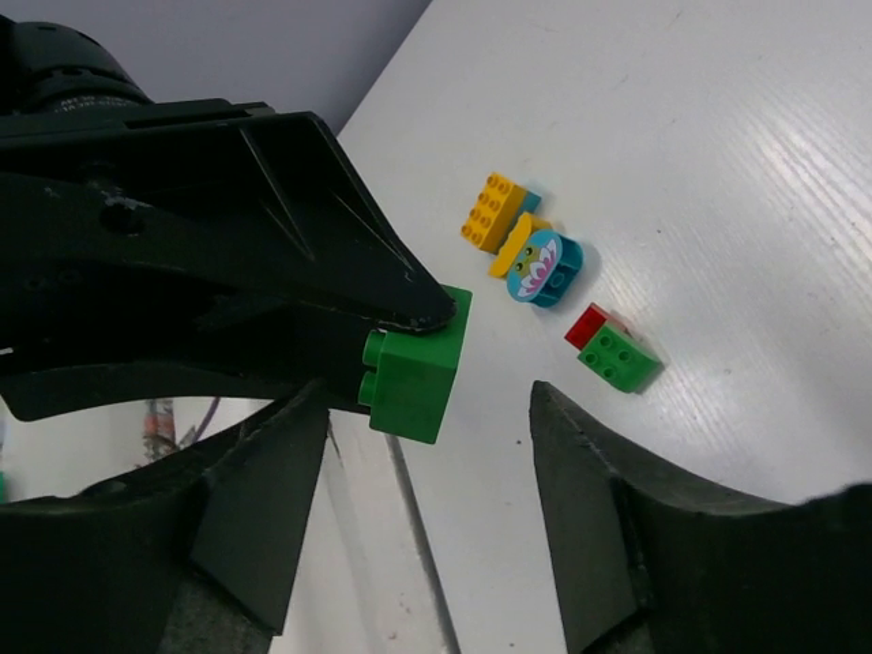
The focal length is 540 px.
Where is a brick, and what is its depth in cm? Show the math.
Pixel: (416, 361)
Endpoints: (364, 346), (456, 369)
Apparent size = √((456 - 364)² + (369 - 346)²) = 95 px
Real size ≈ 2.4 cm
Depth = focal length · real size / apparent size = 540 · 2.4 / 95 = 13.6 cm
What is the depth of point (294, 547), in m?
0.116
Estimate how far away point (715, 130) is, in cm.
37.2
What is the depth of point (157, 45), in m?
0.625
